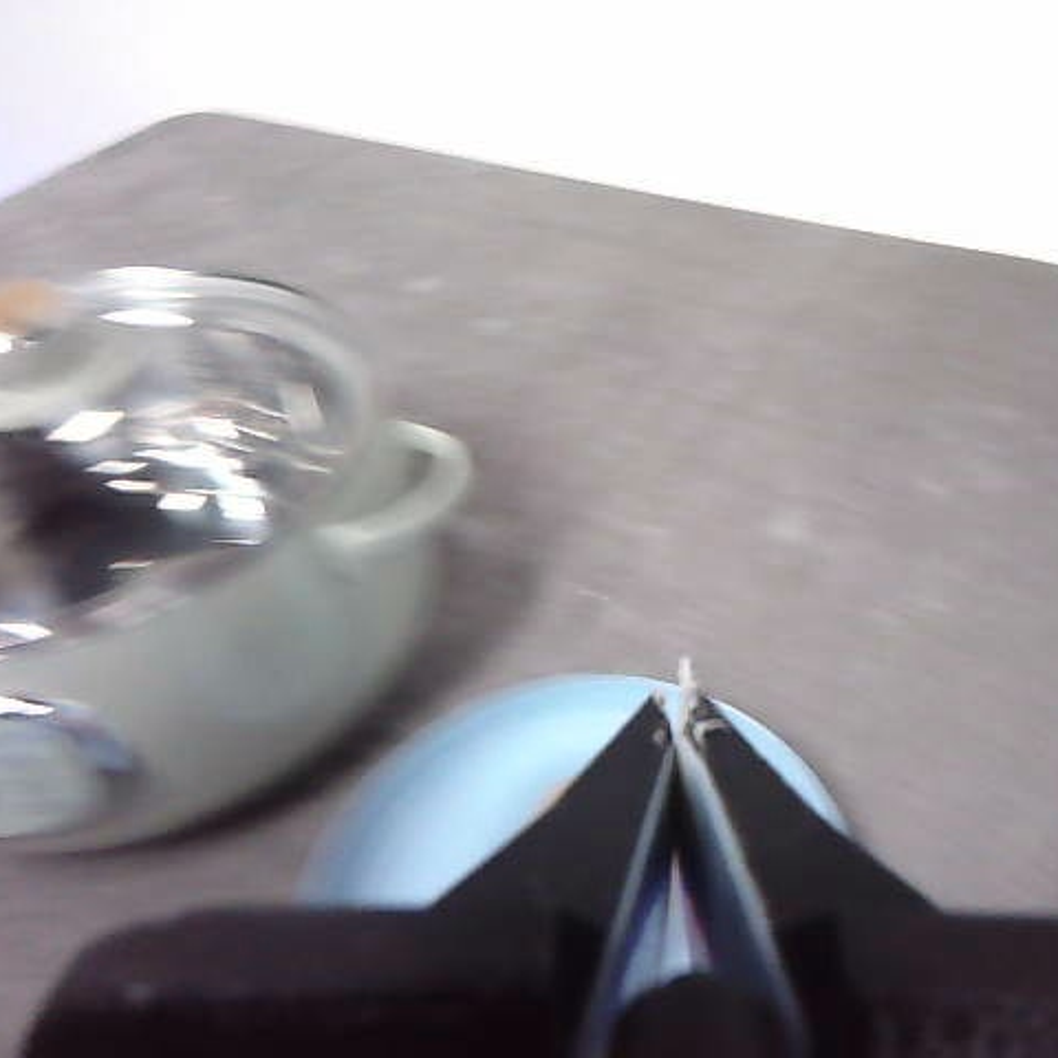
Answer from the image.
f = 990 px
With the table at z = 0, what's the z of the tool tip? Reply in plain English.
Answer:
I'd estimate 26.5 cm.
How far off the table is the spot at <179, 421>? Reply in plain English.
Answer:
Its height is 8.0 cm.
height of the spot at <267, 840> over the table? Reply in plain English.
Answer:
It's 0.0 cm up.
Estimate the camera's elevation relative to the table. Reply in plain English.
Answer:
It's 37.7 cm up.
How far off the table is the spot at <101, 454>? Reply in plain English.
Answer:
It's 7.6 cm up.
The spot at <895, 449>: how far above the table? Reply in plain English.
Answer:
It's 0.0 cm up.
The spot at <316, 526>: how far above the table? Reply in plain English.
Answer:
It's 12.4 cm up.
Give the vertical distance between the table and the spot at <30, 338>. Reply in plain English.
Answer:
It's 18.4 cm up.
